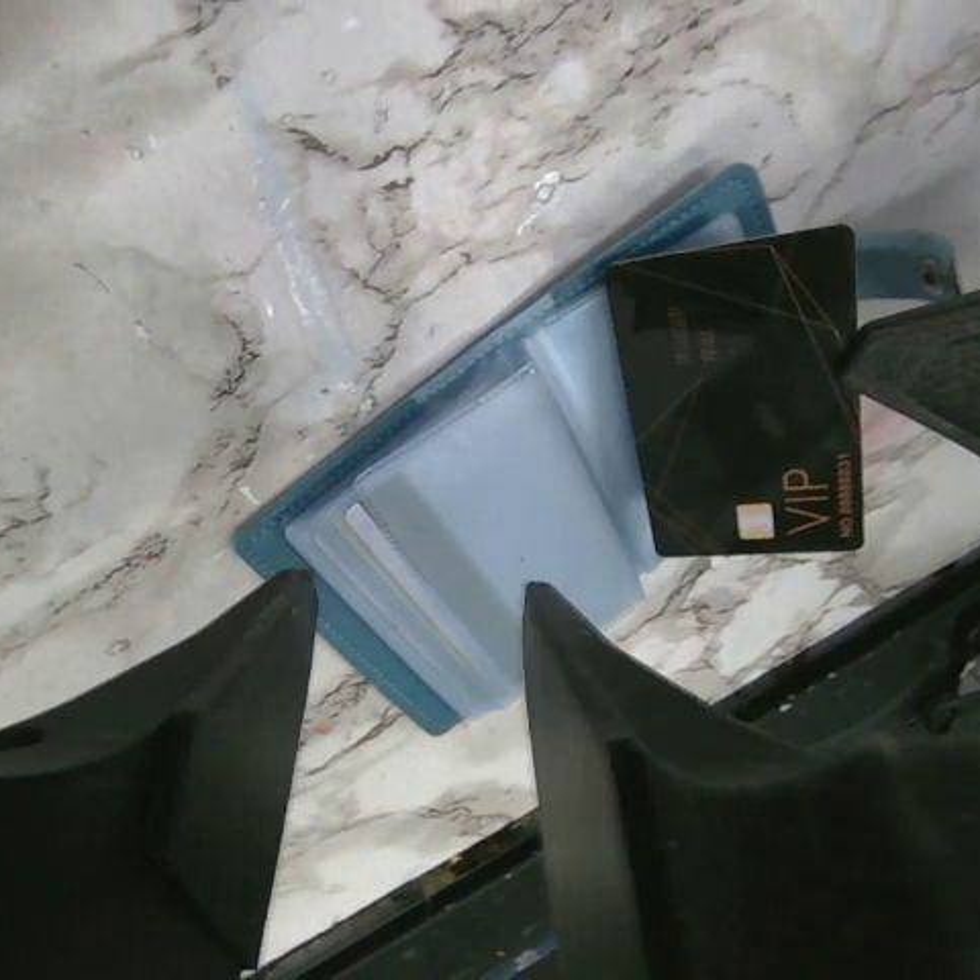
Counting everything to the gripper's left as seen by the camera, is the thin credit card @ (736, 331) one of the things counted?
no
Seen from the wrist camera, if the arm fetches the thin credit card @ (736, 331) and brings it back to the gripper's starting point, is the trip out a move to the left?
no
